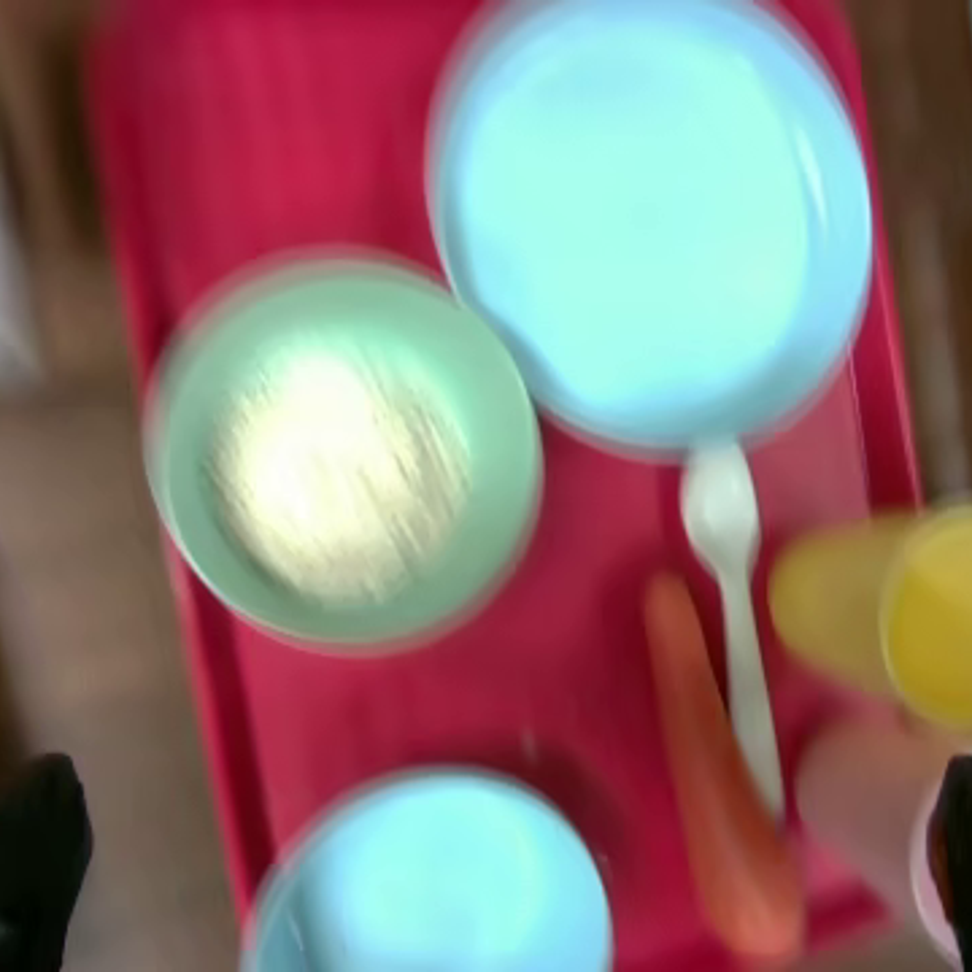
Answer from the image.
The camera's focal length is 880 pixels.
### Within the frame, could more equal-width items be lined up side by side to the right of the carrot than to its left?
no

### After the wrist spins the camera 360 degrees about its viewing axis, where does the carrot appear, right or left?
right

